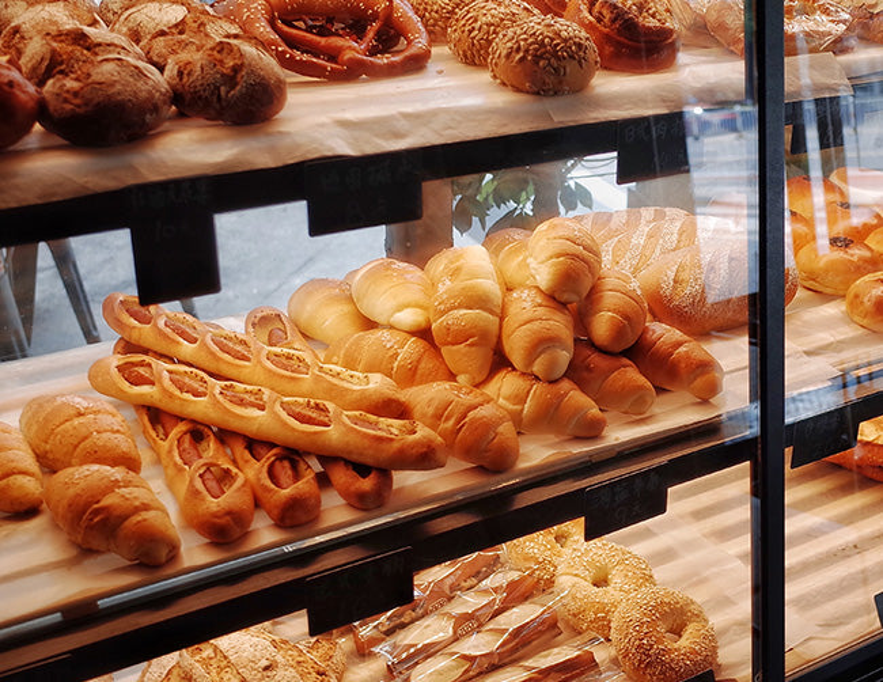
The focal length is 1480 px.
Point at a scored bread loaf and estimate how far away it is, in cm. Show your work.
Location: (465, 310)
Edges: (459, 246), (472, 385)
Apparent size = sqrt((472 - 459)**2 + (385 - 246)**2) = 140 px
True size ~ 13.0 cm
Depth = focal length * true size / apparent size = 1480 * 13.0 / 140 = 137.4 cm
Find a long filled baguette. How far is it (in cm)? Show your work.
Location: (268, 415)
Edges: (88, 371), (444, 458)
Apparent size = sqrt((444 - 88)**2 + (458 - 371)**2) = 366 px
True size ~ 31.9 cm
Depth = focal length * true size / apparent size = 1480 * 31.9 / 366 = 129.0 cm
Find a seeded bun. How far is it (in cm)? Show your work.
Location: (544, 56)
Edges: (489, 55), (598, 60)
Apparent size = sqrt((598 - 489)**2 + (60 - 55)**2) = 109 px
True size ~ 9.3 cm
Depth = focal length * true size / apparent size = 1480 * 9.3 / 109 = 126.3 cm
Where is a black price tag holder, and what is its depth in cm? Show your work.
Location: (174, 241)
Edges: (170, 184), (177, 298)
Apparent size = sqrt((177 - 170)**2 + (298 - 184)**2) = 114 px
True size ~ 8.7 cm
Depth = focal length * true size / apparent size = 1480 * 8.7 / 114 = 112.9 cm
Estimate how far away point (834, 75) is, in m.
1.44
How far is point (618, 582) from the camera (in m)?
1.61
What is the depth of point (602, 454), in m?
1.36
